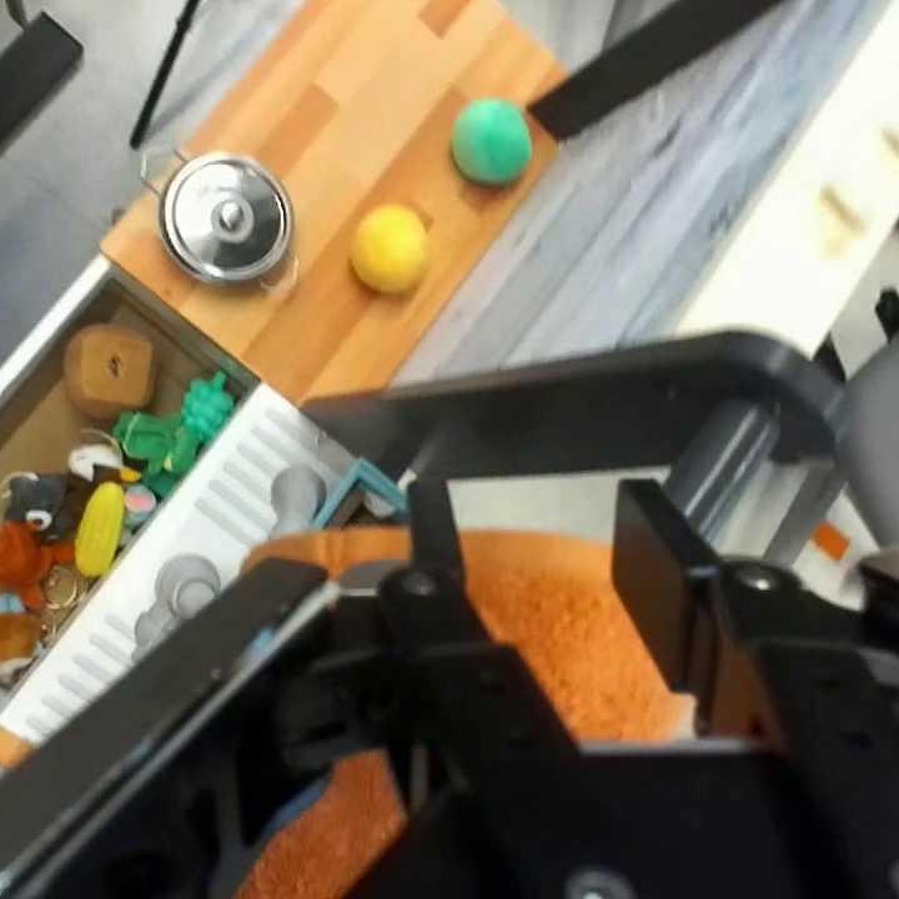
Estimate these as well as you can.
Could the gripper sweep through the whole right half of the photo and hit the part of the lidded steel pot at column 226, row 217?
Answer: No
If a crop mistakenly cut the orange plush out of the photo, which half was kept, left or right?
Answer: Right
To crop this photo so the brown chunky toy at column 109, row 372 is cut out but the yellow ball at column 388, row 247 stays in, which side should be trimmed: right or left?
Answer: Left
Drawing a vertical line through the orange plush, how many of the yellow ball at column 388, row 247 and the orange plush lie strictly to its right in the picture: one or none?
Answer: One
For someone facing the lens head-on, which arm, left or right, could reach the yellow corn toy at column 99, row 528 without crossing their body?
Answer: Right
